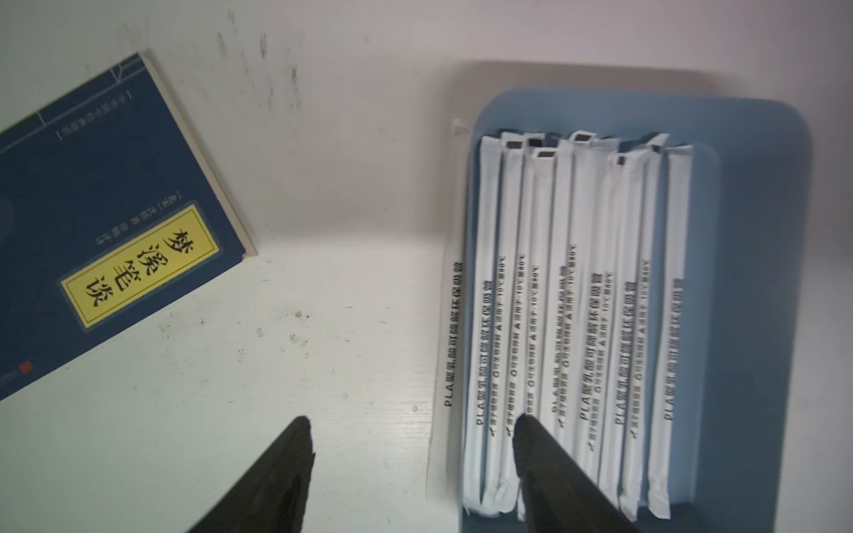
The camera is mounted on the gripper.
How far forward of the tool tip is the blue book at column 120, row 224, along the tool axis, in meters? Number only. 0.107
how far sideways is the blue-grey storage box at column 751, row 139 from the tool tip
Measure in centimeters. right by 21.1
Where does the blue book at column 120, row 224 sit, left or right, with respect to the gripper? left
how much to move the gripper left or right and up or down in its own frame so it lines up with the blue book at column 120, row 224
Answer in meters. left by 0.182; up by 0.026
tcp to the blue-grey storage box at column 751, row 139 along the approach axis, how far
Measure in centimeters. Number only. 14.2
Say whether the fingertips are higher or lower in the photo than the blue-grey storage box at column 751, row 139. lower
